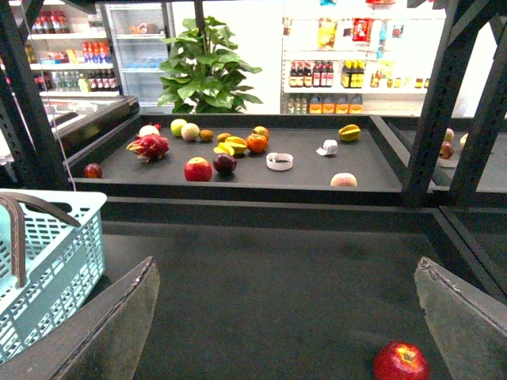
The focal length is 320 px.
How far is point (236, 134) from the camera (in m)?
1.41
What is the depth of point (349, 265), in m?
0.71
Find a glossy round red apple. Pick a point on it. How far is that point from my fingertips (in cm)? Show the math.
Where the fingertips would meet: pixel (278, 264), depth ≈ 10.0 cm
Glossy round red apple: pixel (400, 362), depth ≈ 44.9 cm
Ahead = object depth - fingertip depth = 44.9 - 10.0 = 34.9 cm
Right of the fingertips ≈ 20.3 cm
Down from the fingertips ≈ 22.1 cm
Total distance = sqrt(ahead^2 + right^2 + down^2) = sqrt(34.9^2 + 20.3^2 + 22.1^2) = 46.0 cm
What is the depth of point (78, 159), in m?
1.06
